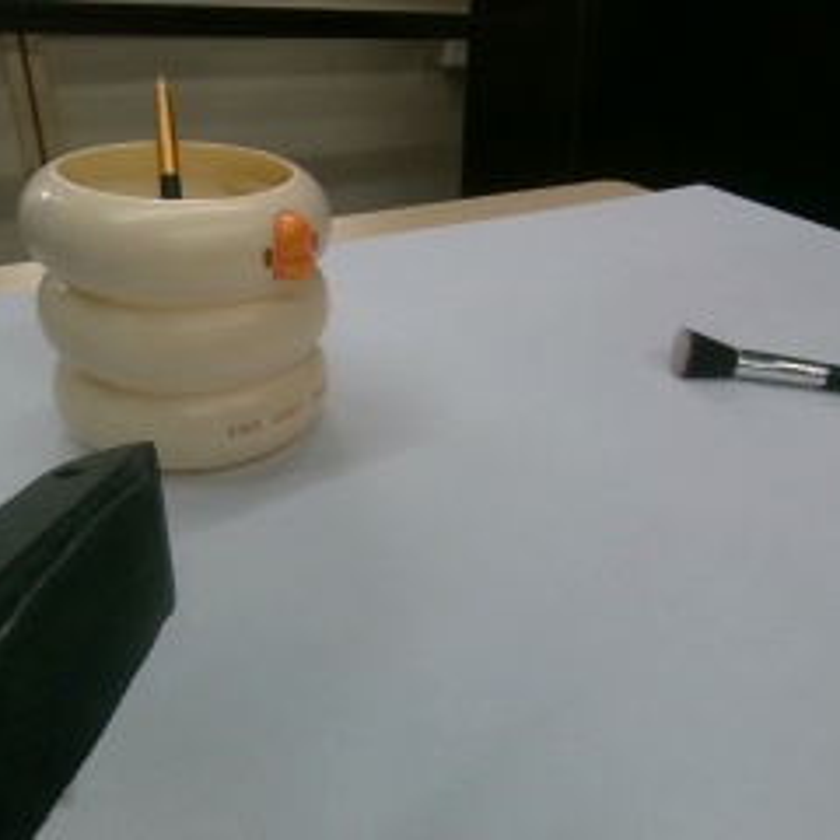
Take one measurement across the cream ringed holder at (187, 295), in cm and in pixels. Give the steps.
True size ≈ 9.7 cm
Opposite edges: (36, 306), (327, 306)
Size in the image = 327 - 36 = 291 px
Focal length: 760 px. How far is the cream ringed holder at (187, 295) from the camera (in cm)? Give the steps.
Distance = focal length * true size / size in the image = 760 * 9.7 / 291 = 25.3 cm
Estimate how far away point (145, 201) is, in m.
0.230
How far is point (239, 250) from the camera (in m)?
0.238
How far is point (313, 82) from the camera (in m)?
1.626
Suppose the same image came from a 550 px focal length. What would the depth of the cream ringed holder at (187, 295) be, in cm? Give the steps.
Distance = focal length * true size / size in the image = 550 * 9.7 / 291 = 18.3 cm
